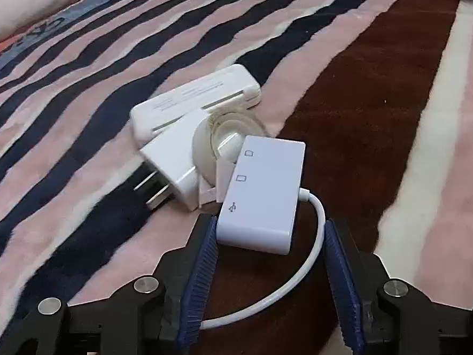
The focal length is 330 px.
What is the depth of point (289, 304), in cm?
11.8
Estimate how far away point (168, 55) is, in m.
0.284
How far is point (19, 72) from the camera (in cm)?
32.2
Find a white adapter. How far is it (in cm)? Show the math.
Location: (259, 207)
Edges: (228, 187), (297, 199)
Span in the image = √((297 − 228)² + (199 − 187)²) = 70 px
Physical span ≈ 2.7 cm
Depth = focal length × physical span / span in the image = 330 × 2.7 / 70 = 12.7 cm
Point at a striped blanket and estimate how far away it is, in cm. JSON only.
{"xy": [458, 123], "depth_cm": 17.3}
